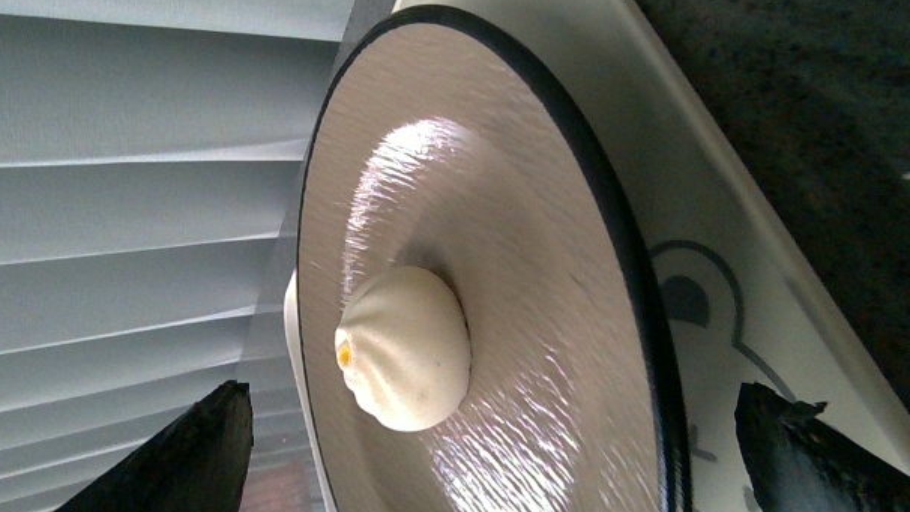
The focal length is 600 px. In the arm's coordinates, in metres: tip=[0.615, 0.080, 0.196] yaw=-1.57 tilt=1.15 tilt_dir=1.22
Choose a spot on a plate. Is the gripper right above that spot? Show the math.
Plate: pixel (541, 505)
Where the gripper would land: (749, 346)
Error right in the picture ≈ -0.041 m
Error up in the picture ≈ -0.058 m
Picture right, in the arm's axes = (cos(yaw), sin(yaw)) = (cos(-1.57), sin(-1.57)) = (0.001, -1.000)
Picture up, in the arm's axes = (-sin(yaw), cos(yaw)) = (1.000, 0.001)
Move = error right × picture right + error up × picture up = -0.041 × (0.001, -1.000) + (-0.058) × (1.000, 0.001) = (-0.058, 0.041) m
Goal = tip + move = (0.615, 0.080) + (-0.058, 0.041) = (0.557, 0.121) m
Distance to move = √((-0.058)² + 0.041²) = 0.071 m
Lined up (within 0.02 m)? 0.071 ≥ 0.02, so no
